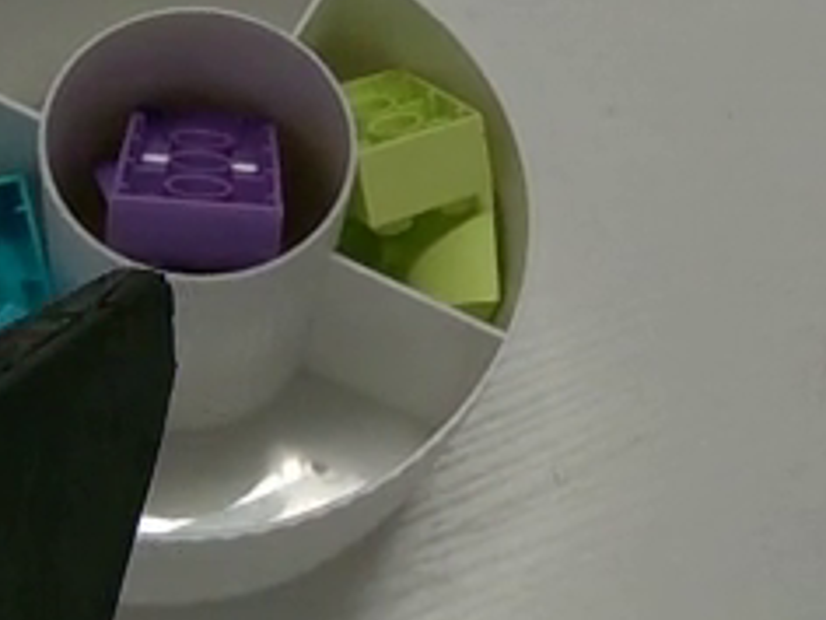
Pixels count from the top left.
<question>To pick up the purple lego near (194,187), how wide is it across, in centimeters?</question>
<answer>3.4</answer>
